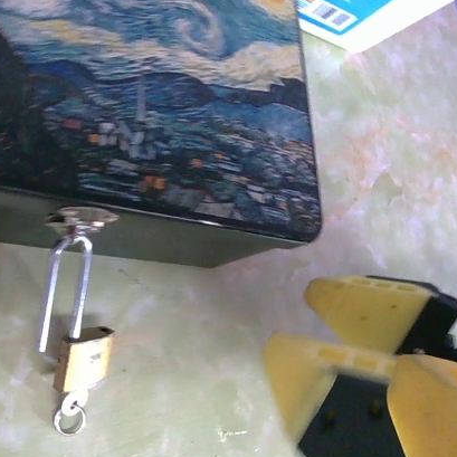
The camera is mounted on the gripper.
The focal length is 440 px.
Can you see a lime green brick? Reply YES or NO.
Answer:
NO
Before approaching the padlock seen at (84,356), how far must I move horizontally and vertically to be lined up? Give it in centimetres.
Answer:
left: 4.1 cm and down: 9.0 cm
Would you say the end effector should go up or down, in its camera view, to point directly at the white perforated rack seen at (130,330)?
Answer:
This image doesn't seem to have a white perforated rack in it.
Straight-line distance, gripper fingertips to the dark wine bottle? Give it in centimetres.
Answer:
I don't see the dark wine bottle anywhere in the frame.
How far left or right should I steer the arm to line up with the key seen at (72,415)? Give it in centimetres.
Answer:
left: 4.9 cm
